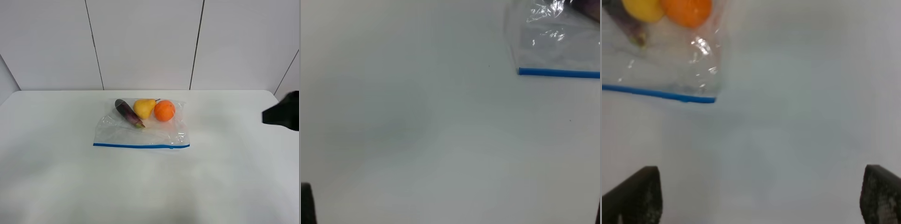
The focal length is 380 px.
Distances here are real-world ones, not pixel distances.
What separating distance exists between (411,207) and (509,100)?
119 millimetres

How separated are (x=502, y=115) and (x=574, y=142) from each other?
59 millimetres

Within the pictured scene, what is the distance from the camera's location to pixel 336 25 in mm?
340

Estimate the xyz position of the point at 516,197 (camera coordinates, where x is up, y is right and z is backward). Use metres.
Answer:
(-0.062, 0.048, -0.279)

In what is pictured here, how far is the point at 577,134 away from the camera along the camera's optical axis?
0.30 meters

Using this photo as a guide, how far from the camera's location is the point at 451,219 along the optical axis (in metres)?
0.27

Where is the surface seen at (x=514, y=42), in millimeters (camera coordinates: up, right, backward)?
(63, 58, -342)

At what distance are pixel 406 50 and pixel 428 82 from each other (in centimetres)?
3.7

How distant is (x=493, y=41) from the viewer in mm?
341

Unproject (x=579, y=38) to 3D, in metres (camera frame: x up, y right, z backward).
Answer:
(0.067, 0.116, -0.348)

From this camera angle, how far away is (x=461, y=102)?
313 millimetres

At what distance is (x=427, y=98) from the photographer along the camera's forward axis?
0.31 metres

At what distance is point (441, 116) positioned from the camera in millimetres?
306

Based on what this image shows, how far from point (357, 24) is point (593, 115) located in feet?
0.72

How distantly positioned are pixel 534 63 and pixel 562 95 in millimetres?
38

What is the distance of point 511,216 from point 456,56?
0.466 feet

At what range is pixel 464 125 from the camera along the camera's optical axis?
0.996ft

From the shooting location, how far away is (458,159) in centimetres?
29.0
